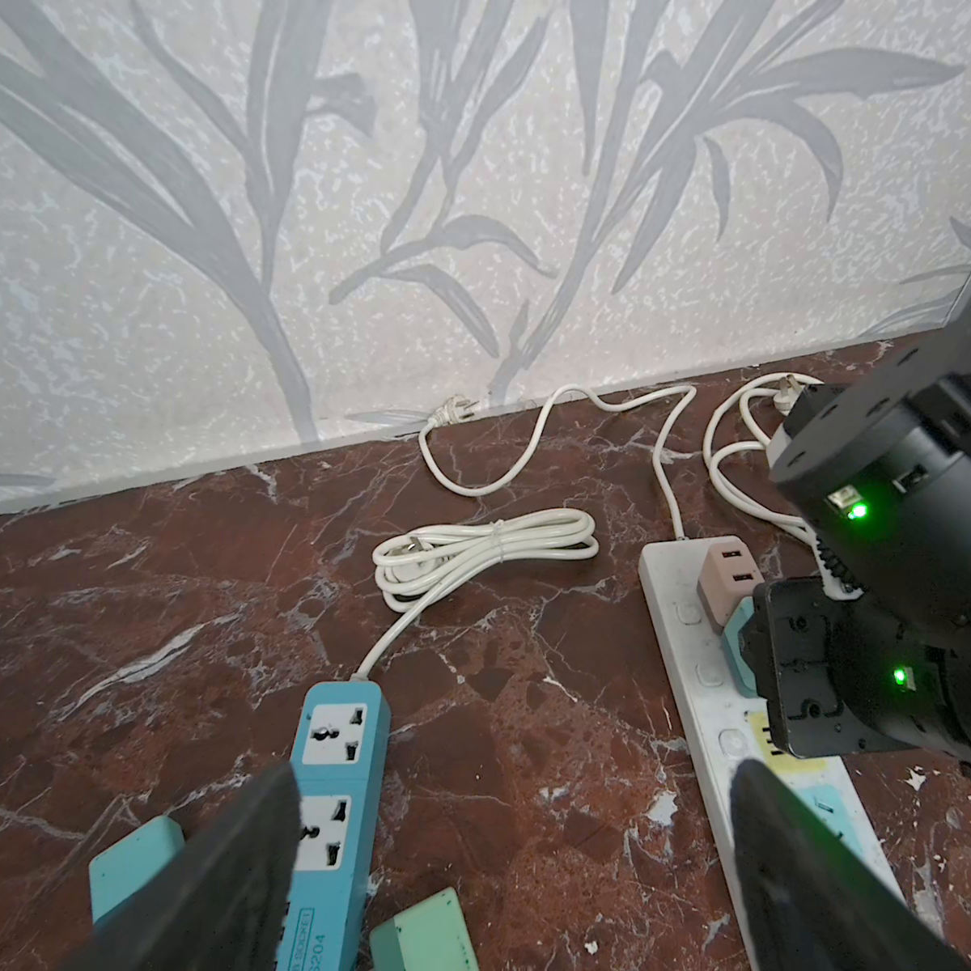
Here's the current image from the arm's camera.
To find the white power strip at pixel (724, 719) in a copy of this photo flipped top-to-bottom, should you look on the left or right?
Right.
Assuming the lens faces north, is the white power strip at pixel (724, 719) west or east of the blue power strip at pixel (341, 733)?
East.
